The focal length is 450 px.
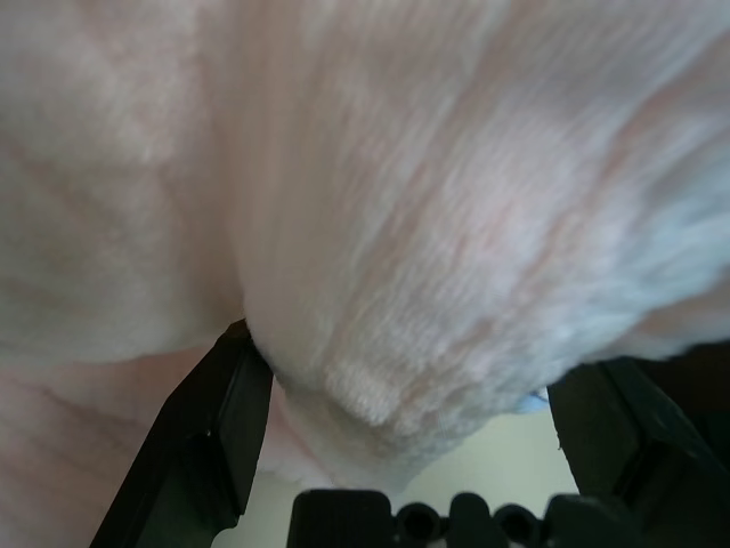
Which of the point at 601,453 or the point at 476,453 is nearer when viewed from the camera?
the point at 601,453

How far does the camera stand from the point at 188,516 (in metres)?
0.072

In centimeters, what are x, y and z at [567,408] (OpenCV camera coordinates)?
(4.4, 2.8, 9.8)

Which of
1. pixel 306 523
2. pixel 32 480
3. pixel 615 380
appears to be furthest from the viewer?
pixel 32 480

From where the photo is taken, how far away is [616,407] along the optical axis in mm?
79

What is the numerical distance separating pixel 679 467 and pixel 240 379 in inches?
2.94

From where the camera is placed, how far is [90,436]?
143mm

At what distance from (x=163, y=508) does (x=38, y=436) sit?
0.328ft

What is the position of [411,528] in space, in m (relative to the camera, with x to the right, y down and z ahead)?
(0.006, 0.034, 0.062)

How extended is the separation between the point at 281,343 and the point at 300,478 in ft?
0.398

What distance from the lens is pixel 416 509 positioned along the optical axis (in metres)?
0.062

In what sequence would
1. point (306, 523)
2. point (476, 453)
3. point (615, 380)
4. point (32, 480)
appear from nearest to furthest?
point (306, 523)
point (615, 380)
point (32, 480)
point (476, 453)

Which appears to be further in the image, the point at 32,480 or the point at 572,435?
the point at 32,480

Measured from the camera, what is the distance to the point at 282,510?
0.586 ft

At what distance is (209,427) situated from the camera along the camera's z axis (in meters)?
0.072

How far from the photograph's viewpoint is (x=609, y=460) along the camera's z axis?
0.080 meters

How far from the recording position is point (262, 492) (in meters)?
0.176

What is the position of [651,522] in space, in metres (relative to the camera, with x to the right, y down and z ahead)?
(0.048, 0.040, 0.074)

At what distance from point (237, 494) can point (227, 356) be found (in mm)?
26

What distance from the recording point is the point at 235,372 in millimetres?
84

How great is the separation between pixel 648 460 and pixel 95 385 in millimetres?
157

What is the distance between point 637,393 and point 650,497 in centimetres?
1.7
